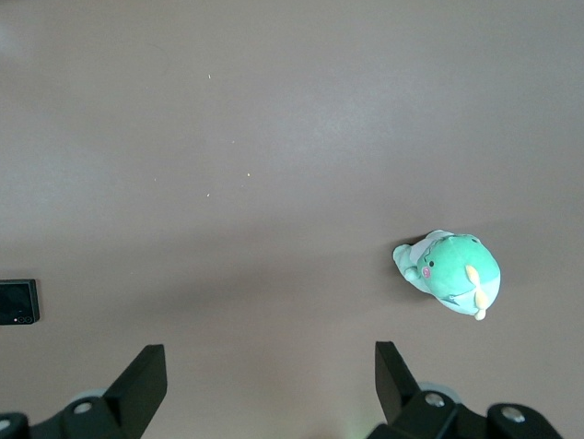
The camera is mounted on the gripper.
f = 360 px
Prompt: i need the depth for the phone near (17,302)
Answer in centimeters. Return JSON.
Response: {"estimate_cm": 66}

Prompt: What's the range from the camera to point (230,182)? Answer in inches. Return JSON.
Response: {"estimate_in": 25}

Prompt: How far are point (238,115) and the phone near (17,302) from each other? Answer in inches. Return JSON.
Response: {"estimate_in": 21}

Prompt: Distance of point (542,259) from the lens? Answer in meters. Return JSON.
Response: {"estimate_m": 0.65}

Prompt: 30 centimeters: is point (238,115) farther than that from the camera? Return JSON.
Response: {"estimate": true}

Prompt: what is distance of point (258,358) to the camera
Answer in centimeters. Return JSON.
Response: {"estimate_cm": 68}

